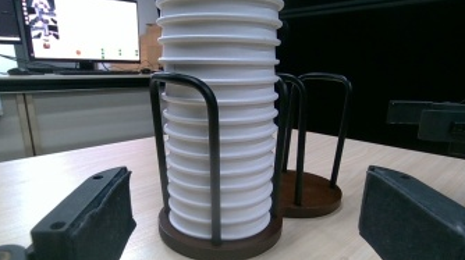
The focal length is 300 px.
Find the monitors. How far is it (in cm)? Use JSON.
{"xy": [84, 29], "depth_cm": 163.1}
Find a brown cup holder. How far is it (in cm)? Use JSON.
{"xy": [220, 244], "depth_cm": 22.1}
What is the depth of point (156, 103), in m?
0.225
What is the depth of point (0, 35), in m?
1.434
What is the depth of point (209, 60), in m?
0.183
